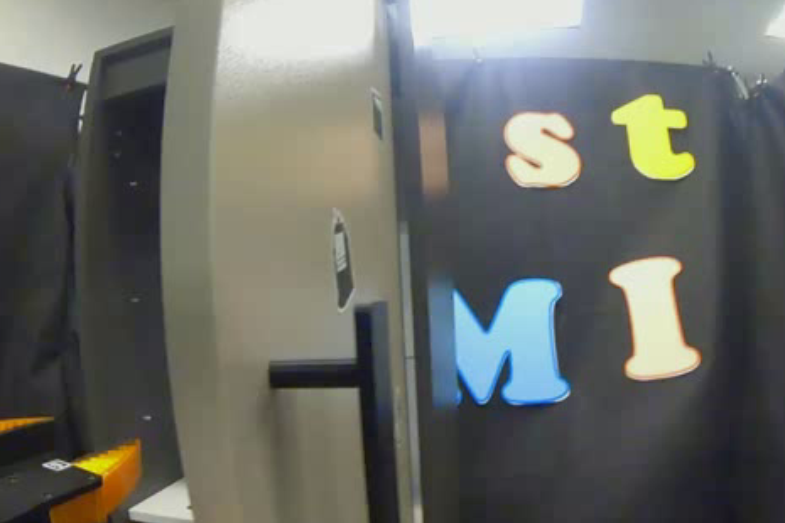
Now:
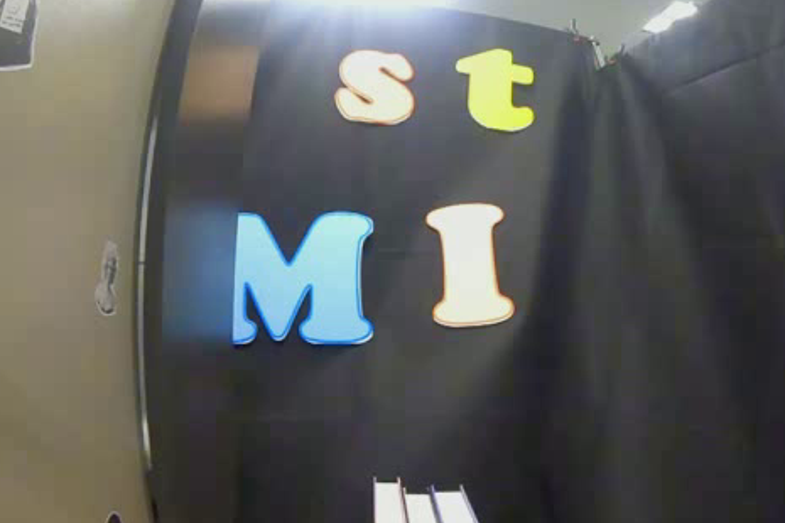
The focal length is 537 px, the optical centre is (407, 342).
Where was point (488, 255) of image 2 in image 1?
[671, 307]
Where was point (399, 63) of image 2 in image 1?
[558, 122]
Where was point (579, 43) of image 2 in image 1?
[720, 75]
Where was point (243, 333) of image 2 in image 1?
[454, 400]
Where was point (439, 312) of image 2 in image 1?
[631, 367]
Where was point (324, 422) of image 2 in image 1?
[532, 477]
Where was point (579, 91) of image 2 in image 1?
[732, 129]
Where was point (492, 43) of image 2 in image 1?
[640, 88]
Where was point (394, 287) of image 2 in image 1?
[586, 346]
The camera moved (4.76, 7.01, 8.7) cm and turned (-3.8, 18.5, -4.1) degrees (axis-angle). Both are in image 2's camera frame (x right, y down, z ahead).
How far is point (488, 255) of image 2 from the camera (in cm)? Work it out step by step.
In image 1: (671, 307)
Lens distortion: too large to triangulate
Estimated depth ≈ 105.5 cm
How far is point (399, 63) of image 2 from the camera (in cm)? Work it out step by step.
In image 1: (558, 122)
Lens distortion: too large to triangulate
Estimated depth ≈ 113.5 cm
